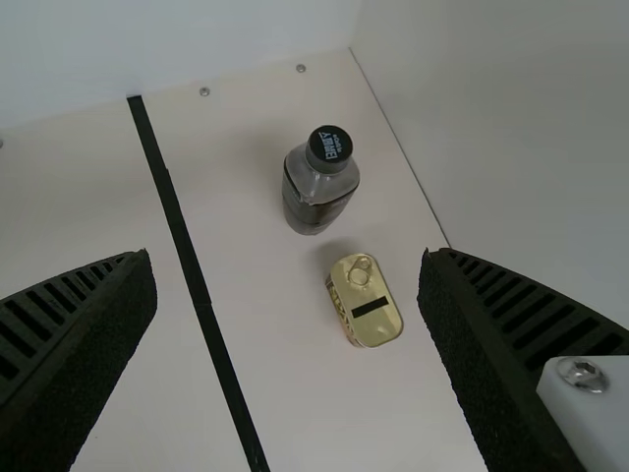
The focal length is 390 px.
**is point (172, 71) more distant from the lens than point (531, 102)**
Yep.

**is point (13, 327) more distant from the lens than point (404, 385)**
Nope.

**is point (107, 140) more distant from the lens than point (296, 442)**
Yep.

